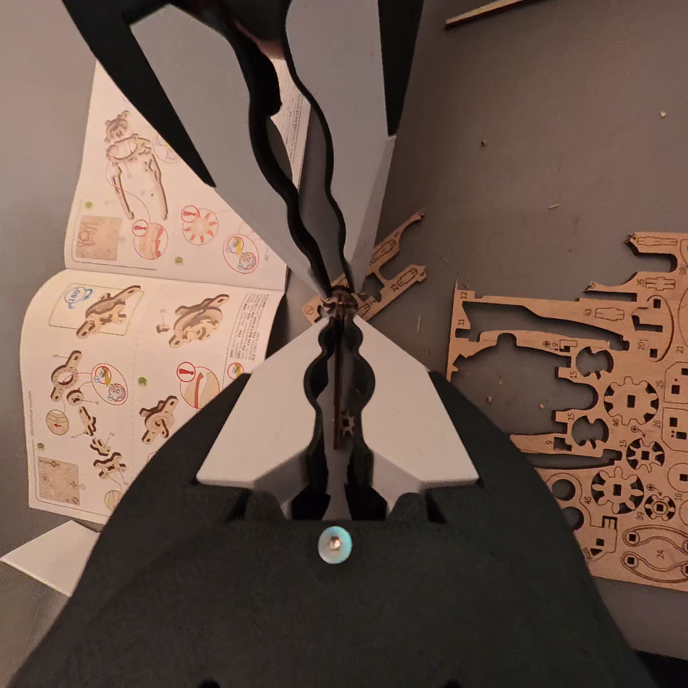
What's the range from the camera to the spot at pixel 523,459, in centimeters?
6.8cm.
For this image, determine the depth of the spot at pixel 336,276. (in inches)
6.3in.
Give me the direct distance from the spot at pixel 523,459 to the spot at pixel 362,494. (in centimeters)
10.4cm.
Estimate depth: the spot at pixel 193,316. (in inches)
6.1in.
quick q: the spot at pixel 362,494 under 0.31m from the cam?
Yes.
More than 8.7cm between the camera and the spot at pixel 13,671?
Yes.
